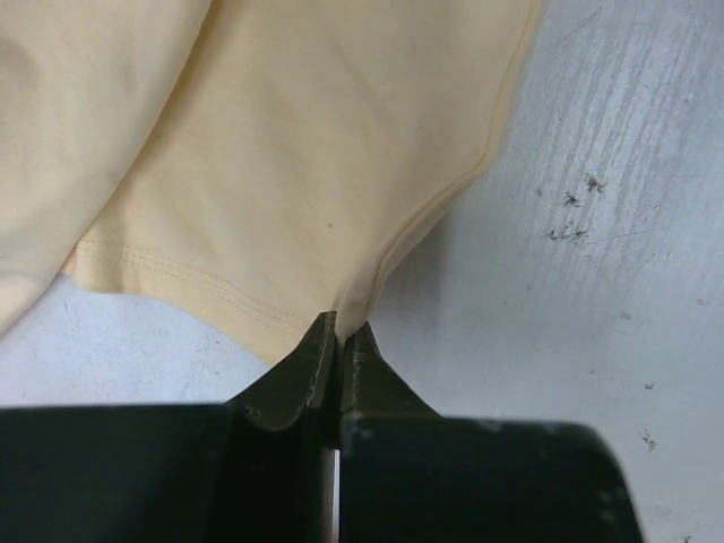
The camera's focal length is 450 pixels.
Give me the range from the camera to the spot at <66, 393>. No need to be exact. About 9 inches.
How far do you reckon the spot at <144, 398> is from the spot at <403, 518>? No need to be exact. About 9 inches.
How far away does the spot at <144, 398> sit from the point where this was shot? No need to be exact. About 9 inches.
